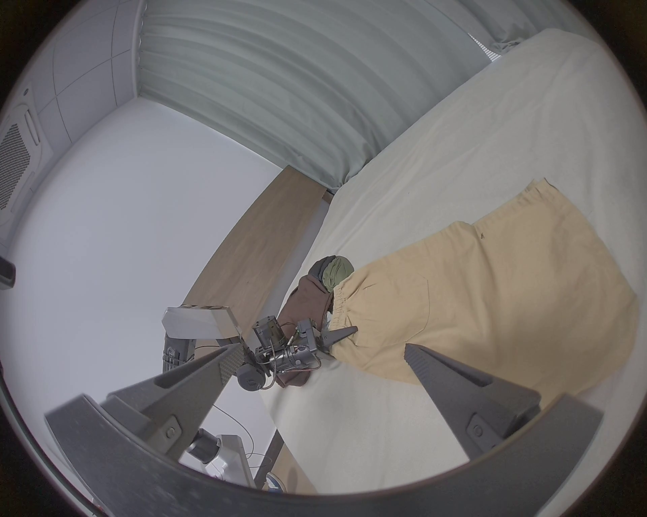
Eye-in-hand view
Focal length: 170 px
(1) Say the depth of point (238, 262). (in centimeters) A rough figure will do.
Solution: 95
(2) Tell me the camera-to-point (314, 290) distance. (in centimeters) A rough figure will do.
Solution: 57
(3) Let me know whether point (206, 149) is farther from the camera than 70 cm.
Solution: Yes
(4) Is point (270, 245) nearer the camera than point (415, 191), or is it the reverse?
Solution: point (415, 191)
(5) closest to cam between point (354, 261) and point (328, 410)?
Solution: point (328, 410)
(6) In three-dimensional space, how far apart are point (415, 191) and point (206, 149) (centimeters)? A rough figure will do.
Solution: 154
